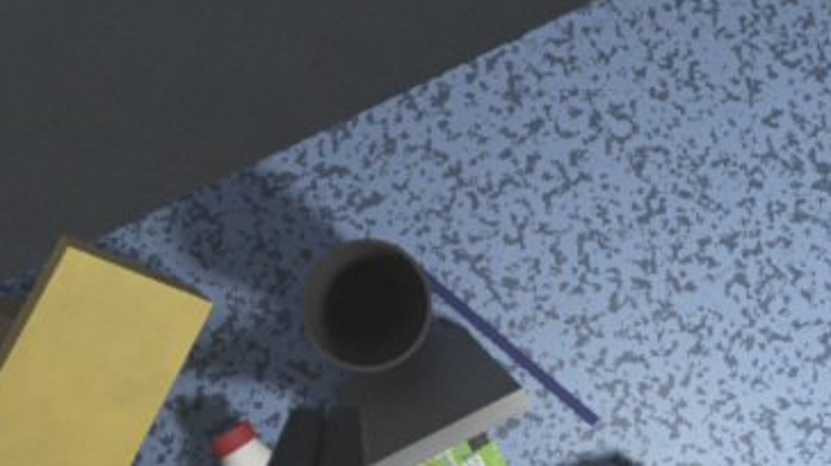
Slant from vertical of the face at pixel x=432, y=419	17°
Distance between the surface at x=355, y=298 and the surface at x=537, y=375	148 millimetres
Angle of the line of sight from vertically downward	9°
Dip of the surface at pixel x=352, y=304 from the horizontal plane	0°
